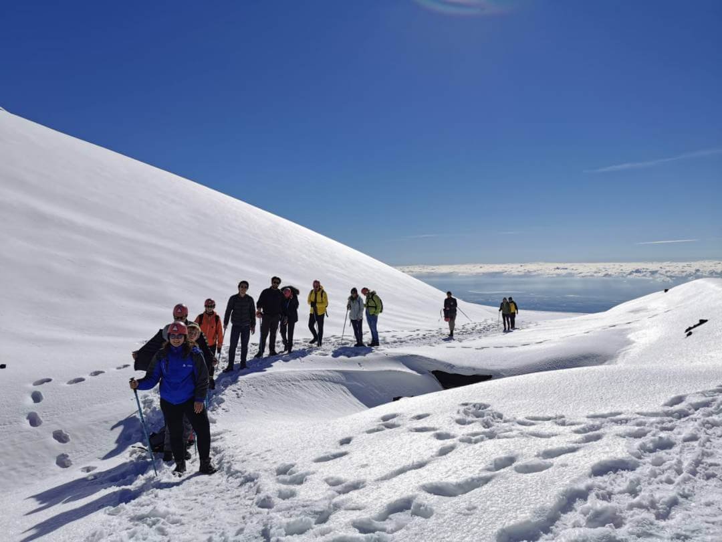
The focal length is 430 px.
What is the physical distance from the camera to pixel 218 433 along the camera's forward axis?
688 cm

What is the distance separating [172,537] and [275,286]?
759 centimetres

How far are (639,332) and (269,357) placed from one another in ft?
35.6

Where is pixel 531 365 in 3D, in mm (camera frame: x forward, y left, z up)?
(11484, -4576, -2544)

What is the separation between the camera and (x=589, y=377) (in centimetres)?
629

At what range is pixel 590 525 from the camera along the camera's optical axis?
120 inches

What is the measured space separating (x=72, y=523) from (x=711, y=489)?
229 inches

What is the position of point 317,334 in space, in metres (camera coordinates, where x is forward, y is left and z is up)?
(15.10, 1.53, -2.23)

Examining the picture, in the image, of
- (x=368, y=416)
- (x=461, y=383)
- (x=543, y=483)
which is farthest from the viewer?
(x=461, y=383)

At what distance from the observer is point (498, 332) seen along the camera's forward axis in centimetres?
2167

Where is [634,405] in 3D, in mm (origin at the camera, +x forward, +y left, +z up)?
(5125, -3278, -1617)

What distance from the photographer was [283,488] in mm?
4504

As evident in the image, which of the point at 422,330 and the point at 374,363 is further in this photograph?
the point at 422,330

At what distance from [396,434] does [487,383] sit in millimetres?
2210

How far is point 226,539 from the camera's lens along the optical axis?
3754mm

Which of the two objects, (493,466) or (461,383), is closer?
(493,466)

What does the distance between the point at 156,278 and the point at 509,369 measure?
15039mm

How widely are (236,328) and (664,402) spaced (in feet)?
26.9

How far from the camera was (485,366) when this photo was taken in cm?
1169

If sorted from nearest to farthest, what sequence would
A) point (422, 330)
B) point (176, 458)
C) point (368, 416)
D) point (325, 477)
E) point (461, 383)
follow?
point (325, 477) → point (176, 458) → point (368, 416) → point (461, 383) → point (422, 330)

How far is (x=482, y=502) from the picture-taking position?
3482 mm

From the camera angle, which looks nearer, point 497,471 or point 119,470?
point 497,471

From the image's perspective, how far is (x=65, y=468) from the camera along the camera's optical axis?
6.28m
